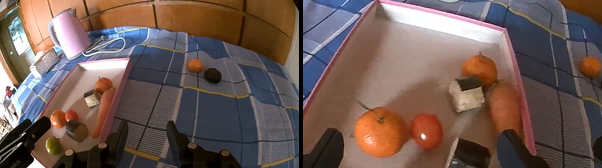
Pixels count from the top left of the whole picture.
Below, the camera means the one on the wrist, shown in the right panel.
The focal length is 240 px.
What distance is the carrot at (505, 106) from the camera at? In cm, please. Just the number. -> 21.0
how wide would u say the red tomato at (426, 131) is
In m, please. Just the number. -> 0.025
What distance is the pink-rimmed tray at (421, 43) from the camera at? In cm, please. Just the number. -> 30.2
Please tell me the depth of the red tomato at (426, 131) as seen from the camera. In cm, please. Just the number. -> 18.1
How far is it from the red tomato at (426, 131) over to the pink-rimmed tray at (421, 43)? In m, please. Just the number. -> 0.145
